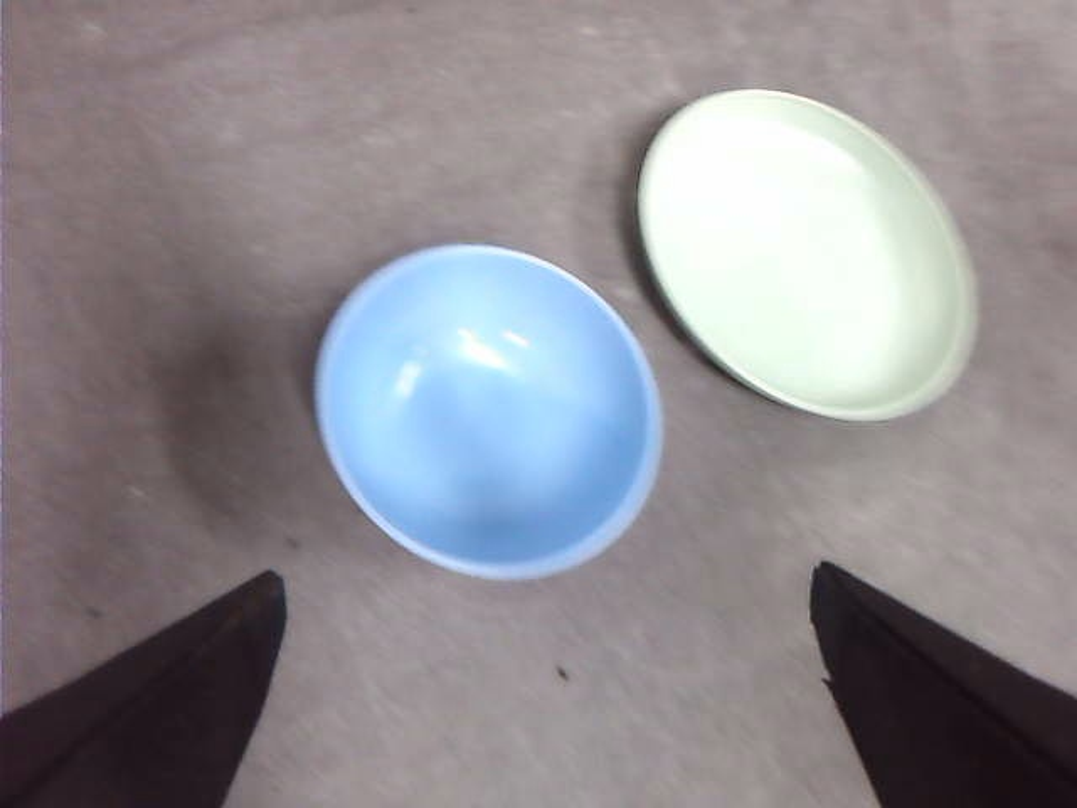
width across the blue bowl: 0.141 m
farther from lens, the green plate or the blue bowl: The green plate
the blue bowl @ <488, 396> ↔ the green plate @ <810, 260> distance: 0.214 m
